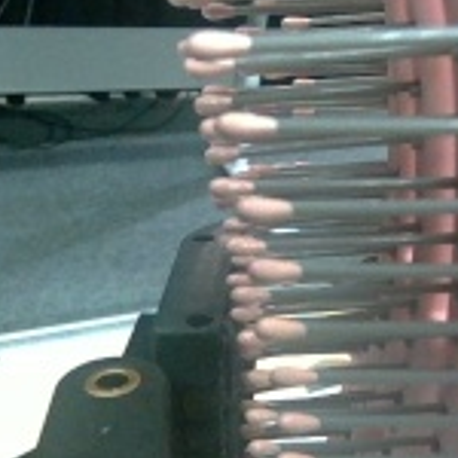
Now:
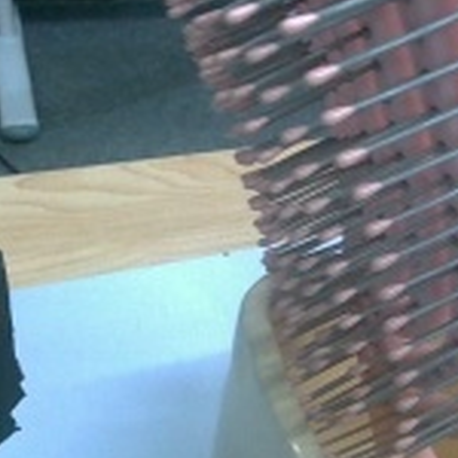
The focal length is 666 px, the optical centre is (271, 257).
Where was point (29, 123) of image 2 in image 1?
out of view
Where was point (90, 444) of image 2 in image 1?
out of view
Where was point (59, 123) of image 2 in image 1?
out of view
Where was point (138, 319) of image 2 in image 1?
out of view
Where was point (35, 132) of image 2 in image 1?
out of view
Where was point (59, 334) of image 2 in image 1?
out of view
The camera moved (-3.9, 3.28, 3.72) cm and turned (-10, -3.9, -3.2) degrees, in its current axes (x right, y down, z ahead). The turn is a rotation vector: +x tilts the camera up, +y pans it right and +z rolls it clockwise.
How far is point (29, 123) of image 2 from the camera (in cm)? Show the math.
Same point in image 1: out of view, so can't triangulate
Depth by eye: about 128.6 cm
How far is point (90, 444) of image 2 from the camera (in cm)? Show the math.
Same point in image 1: out of view, so can't triangulate
Depth by eye: about 23.1 cm
